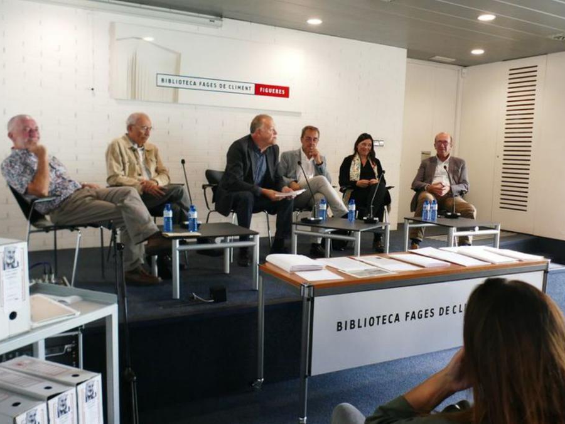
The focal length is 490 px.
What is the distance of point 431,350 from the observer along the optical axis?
2.58 metres

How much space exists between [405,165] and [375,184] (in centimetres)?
242

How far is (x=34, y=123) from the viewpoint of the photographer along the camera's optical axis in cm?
313

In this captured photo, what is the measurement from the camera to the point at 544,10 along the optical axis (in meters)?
4.26

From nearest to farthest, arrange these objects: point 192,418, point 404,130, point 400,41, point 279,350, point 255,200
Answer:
point 192,418 < point 279,350 < point 255,200 < point 400,41 < point 404,130

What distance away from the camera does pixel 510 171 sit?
6425 mm

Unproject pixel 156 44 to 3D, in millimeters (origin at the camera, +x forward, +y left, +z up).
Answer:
(4643, 1175, 1567)

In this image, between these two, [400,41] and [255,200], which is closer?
[255,200]

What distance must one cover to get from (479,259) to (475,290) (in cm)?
190

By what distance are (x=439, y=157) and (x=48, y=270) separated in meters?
4.00

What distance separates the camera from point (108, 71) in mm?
4489

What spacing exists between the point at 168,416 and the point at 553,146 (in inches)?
215

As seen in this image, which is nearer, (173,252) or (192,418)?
(192,418)

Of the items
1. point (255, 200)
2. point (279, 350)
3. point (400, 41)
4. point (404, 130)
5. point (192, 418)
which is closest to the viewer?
point (192, 418)

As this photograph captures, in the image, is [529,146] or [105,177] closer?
[105,177]

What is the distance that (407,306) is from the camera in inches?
95.6

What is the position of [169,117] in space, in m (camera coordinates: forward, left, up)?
(4.80, 1.09, 0.92)

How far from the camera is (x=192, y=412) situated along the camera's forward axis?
96.6 inches

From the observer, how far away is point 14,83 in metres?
4.14

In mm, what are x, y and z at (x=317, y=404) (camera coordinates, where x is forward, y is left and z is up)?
(2502, -178, -979)

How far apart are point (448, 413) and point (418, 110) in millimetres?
6336

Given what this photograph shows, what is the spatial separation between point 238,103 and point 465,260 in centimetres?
315

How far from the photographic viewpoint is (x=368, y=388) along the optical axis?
2.69 meters
